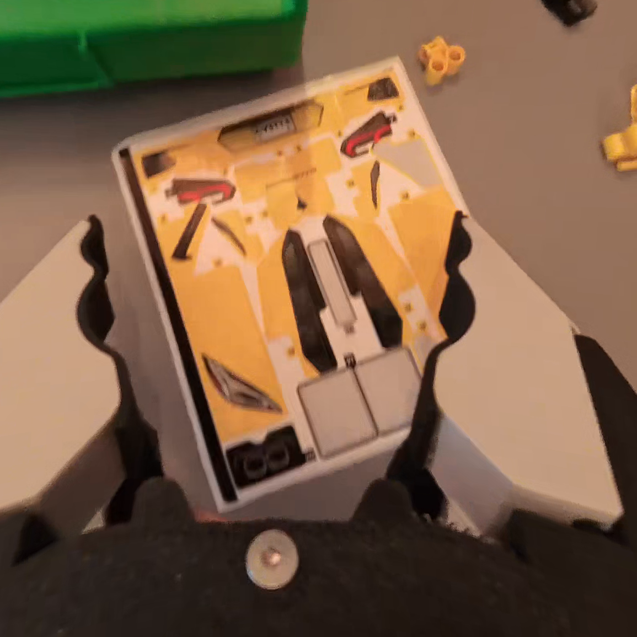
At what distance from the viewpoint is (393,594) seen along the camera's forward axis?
53 millimetres

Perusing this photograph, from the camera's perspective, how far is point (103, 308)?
0.323 feet

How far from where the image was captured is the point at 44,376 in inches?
2.93

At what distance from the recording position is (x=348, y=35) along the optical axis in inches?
6.50

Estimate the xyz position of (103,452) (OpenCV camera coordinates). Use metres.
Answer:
(-0.032, 0.019, 0.067)

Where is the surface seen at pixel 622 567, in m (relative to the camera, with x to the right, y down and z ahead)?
(0.035, 0.028, 0.061)

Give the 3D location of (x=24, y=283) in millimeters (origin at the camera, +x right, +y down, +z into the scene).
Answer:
(-65, -8, 92)

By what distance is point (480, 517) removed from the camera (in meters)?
0.07

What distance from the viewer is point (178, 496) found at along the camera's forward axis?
6.2 cm

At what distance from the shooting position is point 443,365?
8.3 centimetres

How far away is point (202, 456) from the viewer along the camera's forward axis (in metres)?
0.15

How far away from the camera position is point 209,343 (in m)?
0.16
